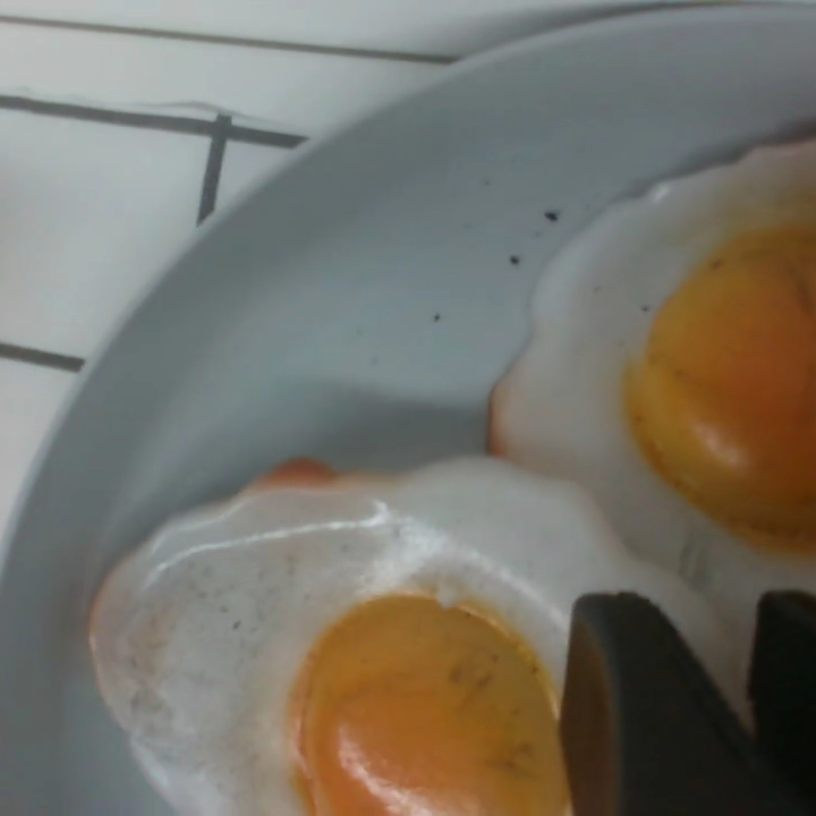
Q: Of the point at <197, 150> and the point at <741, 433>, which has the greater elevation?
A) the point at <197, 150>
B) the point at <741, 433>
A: B
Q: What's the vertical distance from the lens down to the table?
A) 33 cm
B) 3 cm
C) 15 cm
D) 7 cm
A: C
